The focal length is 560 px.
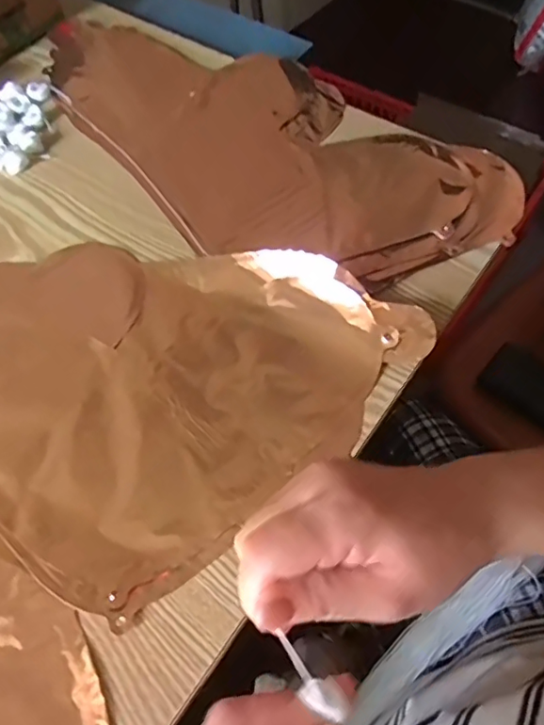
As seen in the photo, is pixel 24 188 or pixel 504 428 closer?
pixel 24 188

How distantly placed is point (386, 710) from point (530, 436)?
1.366 ft

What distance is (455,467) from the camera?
0.267 m

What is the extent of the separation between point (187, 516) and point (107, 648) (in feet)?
0.263

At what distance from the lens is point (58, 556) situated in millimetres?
324

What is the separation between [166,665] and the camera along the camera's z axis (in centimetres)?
29.6

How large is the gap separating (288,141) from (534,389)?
0.459m

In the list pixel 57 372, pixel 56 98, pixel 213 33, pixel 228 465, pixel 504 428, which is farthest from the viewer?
pixel 504 428

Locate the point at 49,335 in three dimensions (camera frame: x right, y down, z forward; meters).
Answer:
(-0.162, -0.020, 0.405)

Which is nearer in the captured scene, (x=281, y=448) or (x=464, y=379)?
(x=281, y=448)

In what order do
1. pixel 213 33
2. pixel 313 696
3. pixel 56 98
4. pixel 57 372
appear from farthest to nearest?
pixel 213 33 → pixel 56 98 → pixel 57 372 → pixel 313 696

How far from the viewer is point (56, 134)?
0.519 meters

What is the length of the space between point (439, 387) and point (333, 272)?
0.406 metres

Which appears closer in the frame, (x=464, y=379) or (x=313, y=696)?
(x=313, y=696)

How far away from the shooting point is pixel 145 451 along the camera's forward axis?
35.6cm

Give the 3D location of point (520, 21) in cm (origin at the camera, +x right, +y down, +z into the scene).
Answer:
(89.1, -122.1, 198.7)

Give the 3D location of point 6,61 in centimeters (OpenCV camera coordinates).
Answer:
(-27.6, -31.2, 57.7)

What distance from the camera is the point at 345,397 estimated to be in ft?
1.193

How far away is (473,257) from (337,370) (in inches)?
5.89

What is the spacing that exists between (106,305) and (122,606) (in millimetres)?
210

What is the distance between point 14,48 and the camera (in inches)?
22.78

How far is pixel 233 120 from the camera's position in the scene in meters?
0.517

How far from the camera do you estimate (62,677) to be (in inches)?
11.61
